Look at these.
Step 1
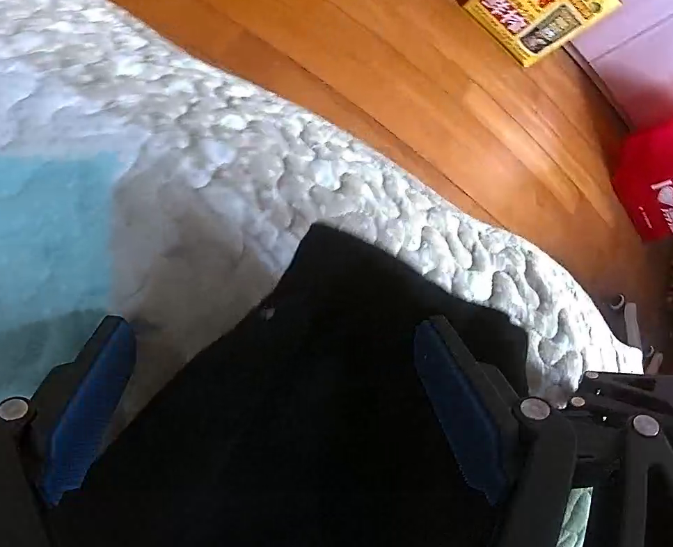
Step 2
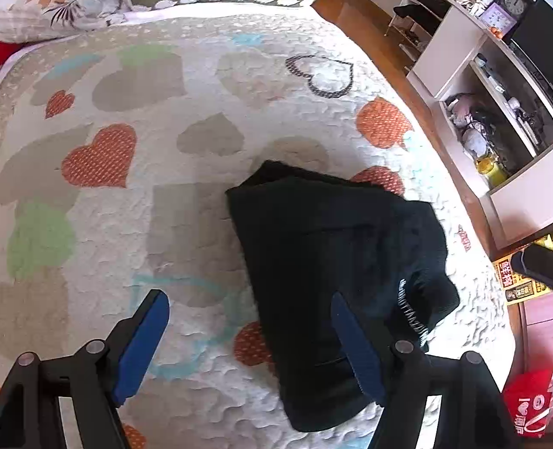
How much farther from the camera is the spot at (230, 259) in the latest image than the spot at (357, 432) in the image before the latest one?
9.1 centimeters
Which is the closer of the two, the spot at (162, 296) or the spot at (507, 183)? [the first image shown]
The spot at (162, 296)
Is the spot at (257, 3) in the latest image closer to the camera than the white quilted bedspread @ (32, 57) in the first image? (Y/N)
N
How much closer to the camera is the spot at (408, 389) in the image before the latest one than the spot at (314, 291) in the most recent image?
3.3 centimeters
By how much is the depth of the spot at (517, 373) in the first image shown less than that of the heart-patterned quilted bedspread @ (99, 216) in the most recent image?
4.3 centimeters
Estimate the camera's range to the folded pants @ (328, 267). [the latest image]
17.9 centimeters
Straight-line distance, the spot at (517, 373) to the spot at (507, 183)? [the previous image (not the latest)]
80.1 centimeters
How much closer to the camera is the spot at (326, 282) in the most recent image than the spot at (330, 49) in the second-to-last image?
54.7 centimeters
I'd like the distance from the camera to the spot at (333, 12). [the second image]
164.5 centimeters
